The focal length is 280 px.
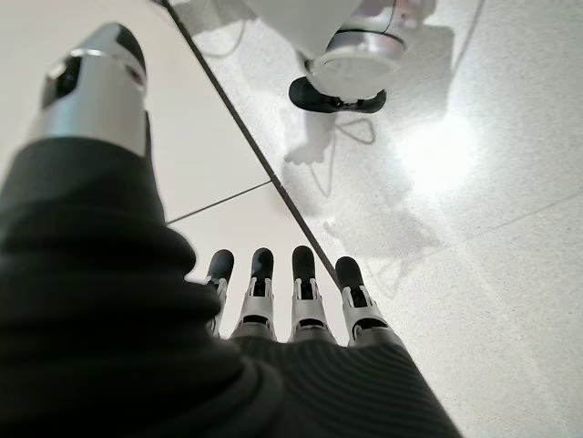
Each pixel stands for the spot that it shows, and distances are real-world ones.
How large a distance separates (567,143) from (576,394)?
1.399 feet

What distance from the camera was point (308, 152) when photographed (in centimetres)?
59.4

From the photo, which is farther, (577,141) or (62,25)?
(577,141)

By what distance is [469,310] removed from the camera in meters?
0.559

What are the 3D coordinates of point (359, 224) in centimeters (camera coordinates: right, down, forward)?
(18.1, 4.5, 59.5)

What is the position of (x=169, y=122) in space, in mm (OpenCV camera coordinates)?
(-132, -104, 371)

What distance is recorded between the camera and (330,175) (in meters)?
0.592

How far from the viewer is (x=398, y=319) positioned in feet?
2.007

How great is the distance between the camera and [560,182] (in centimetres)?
47.8

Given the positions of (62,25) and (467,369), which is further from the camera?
(467,369)

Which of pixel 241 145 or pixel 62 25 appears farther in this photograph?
pixel 241 145

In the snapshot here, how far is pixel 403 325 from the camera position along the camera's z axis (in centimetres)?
61.0

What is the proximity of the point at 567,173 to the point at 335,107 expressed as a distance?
1.276ft

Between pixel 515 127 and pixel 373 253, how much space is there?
320mm

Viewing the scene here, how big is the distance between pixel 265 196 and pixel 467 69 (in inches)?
15.76

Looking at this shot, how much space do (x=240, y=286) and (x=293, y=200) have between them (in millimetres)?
319

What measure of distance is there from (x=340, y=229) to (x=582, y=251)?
1.276 ft

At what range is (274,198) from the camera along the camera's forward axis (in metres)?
0.532

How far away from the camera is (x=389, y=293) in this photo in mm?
608

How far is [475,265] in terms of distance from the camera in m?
0.542

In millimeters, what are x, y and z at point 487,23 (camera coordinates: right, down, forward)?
(348, -291, 473)
